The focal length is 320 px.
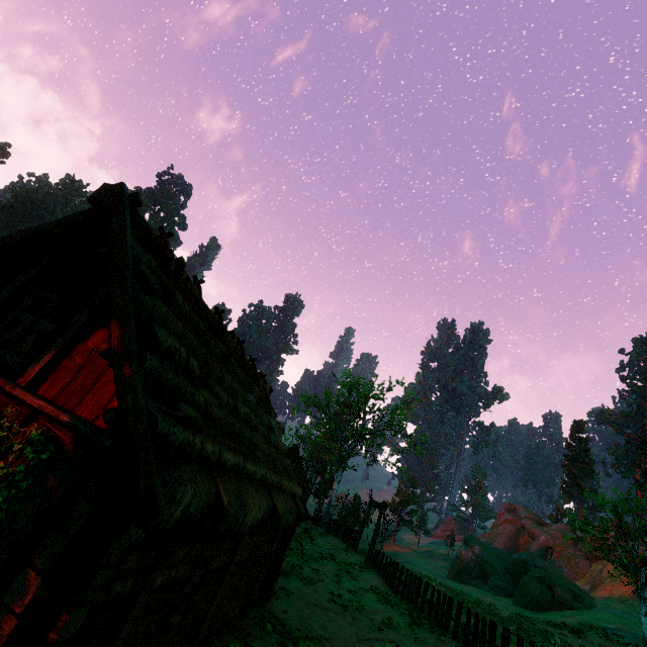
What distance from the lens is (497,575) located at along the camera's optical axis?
34.7 m

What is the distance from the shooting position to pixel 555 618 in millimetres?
27578

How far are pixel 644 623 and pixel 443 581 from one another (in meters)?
16.2

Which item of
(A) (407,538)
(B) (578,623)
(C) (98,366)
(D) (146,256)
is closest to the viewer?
(C) (98,366)

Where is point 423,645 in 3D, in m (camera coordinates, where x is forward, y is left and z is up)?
(11.91, -3.67, -11.86)

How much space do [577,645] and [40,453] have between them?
32210 mm

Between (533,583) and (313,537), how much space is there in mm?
24356

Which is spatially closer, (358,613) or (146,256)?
(146,256)

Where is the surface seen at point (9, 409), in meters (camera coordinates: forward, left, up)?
(4.81, 4.67, -1.29)

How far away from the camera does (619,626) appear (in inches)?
995

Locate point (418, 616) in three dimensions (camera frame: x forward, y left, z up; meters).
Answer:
(13.93, -4.07, -12.60)

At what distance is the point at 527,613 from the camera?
28.7 meters

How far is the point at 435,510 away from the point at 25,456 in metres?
87.5

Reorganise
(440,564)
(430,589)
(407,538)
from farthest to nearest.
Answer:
(407,538), (440,564), (430,589)

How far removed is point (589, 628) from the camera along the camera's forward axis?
24.6 m

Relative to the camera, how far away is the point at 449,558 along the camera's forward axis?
2002 inches

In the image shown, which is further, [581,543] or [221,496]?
[581,543]

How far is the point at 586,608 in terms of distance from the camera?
29328 mm

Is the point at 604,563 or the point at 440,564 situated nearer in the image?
the point at 604,563

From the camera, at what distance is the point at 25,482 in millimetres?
4234

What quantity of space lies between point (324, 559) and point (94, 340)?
2056 centimetres

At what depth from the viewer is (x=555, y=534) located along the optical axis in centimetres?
4353

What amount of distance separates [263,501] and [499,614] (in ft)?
85.3
